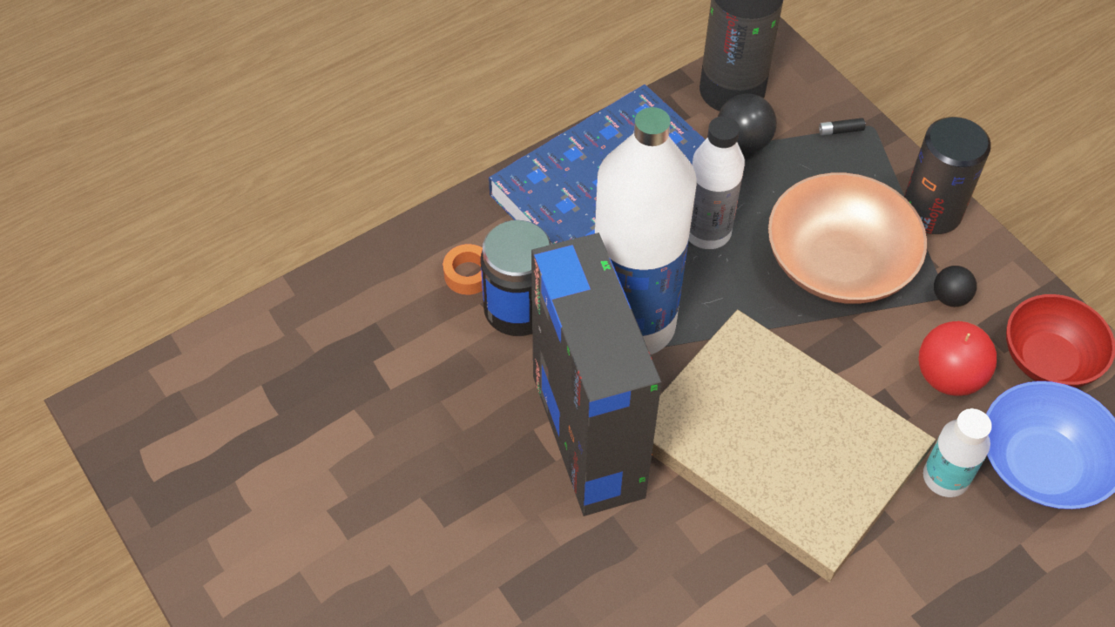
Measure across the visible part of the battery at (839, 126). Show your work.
Real size ≈ 5.3 cm
Opposite edges: (818, 129), (864, 123)
Size in the image = √((864 − 818)² + (129 − 123)²) = 46 px
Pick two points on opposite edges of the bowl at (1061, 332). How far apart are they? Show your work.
Real size ≈ 8.8 cm
Opposite edges: (1053, 381), (1068, 297)
Size in the image = √((1068 − 1053)² + (381 − 297)²) = 85 px
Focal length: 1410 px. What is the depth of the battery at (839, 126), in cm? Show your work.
Depth = focal length × real size ÷ size in the image = 1410 × 5.3 ÷ 46 = 162.5 cm
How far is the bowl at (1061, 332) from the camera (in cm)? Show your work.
Depth = focal length × real size ÷ size in the image = 1410 × 8.8 ÷ 85 = 146.0 cm
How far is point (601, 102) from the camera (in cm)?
277.1
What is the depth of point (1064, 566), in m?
1.300
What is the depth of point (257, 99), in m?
2.768
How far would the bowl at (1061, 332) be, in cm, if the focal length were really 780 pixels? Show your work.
Depth = focal length × real size ÷ size in the image = 780 × 8.8 ÷ 85 = 80.8 cm
